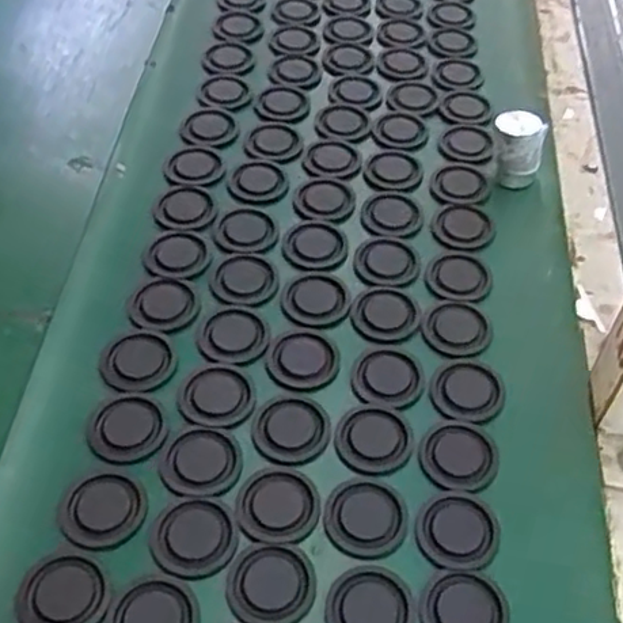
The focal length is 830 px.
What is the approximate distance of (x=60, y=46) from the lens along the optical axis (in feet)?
6.807

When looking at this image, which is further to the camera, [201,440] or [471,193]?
[471,193]

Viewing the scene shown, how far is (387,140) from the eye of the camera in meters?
0.672

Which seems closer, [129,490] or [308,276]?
[129,490]

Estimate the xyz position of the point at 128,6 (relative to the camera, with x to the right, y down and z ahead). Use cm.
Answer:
(-46.1, -77.0, 212.9)

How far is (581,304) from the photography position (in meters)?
0.565

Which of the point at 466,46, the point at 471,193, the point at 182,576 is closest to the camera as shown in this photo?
the point at 182,576

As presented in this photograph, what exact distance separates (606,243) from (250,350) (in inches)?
10.89

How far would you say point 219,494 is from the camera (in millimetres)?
468

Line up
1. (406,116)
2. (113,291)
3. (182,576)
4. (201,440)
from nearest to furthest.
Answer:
(182,576) → (201,440) → (113,291) → (406,116)

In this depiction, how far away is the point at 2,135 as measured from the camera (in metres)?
1.899

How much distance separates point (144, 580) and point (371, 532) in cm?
12.4

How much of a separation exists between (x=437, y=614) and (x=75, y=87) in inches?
68.81

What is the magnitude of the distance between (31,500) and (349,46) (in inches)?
19.16

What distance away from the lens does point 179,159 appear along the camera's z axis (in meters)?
0.641

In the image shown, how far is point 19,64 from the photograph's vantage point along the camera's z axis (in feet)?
6.766

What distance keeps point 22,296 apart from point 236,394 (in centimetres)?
114.4

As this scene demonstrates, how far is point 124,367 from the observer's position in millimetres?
523

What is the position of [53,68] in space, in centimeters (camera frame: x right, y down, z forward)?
(-59.9, -56.4, 196.7)

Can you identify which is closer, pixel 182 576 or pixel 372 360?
pixel 182 576

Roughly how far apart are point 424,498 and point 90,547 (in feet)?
0.609

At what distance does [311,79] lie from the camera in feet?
2.377

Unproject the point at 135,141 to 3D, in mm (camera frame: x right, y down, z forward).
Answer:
(-137, -132, 653)
